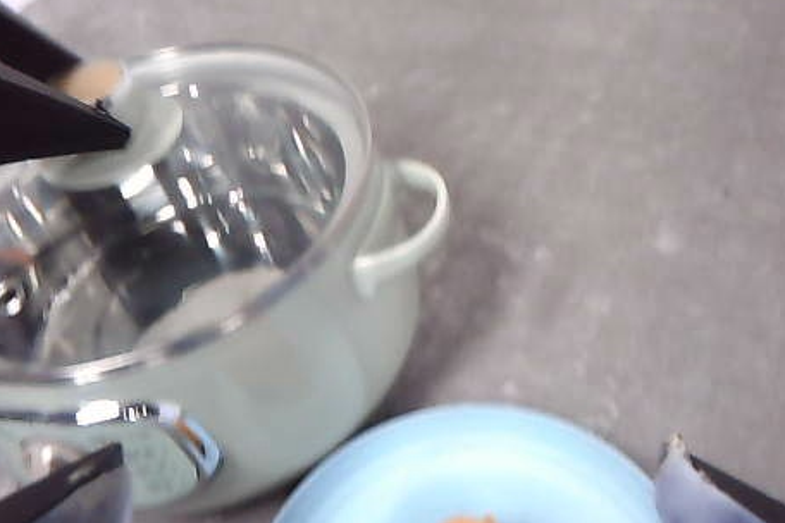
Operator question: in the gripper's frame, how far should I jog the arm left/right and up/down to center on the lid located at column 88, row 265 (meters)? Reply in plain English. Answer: To line the gripper up with the lid located at column 88, row 265 in its own frame, it should move 0.184 m left and 0.071 m down.
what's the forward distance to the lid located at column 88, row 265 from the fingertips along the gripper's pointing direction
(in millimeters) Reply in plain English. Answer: In the gripper's forward direction, the gap from the tips to the lid located at column 88, row 265 measures 334 mm.
